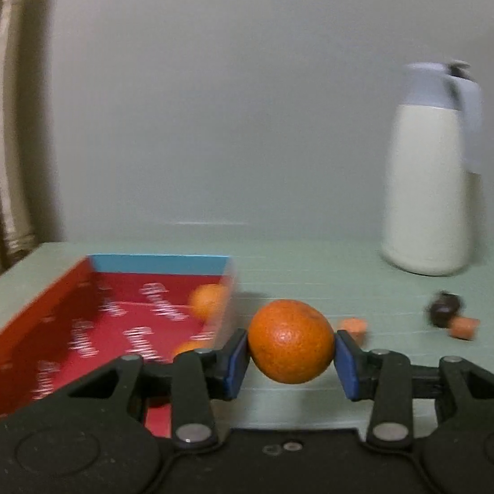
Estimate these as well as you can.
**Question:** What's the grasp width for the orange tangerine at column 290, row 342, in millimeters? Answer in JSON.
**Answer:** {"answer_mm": 36}

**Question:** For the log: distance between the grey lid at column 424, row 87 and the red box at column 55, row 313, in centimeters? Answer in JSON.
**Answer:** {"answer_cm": 45.3}

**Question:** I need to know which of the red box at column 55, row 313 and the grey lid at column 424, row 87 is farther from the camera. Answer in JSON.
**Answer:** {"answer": "grey lid"}

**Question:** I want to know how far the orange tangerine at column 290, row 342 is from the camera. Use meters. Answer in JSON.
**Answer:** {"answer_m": 0.129}

